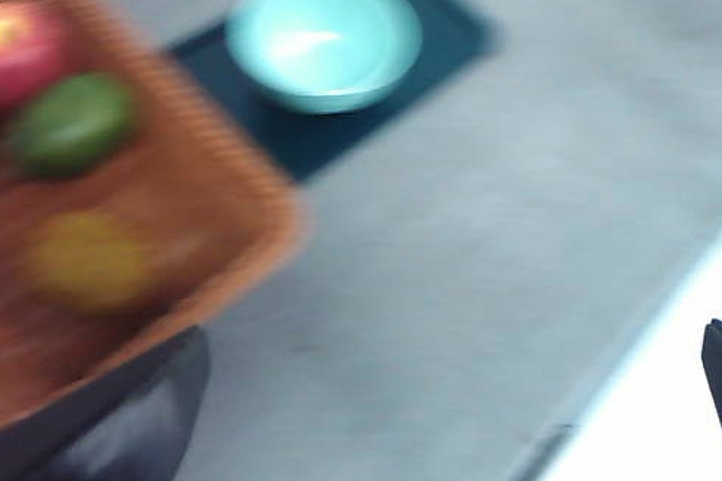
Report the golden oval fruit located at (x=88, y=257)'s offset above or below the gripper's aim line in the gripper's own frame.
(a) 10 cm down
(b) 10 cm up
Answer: (a) 10 cm down
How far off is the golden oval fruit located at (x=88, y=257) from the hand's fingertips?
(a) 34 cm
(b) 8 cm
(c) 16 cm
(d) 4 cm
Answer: (a) 34 cm
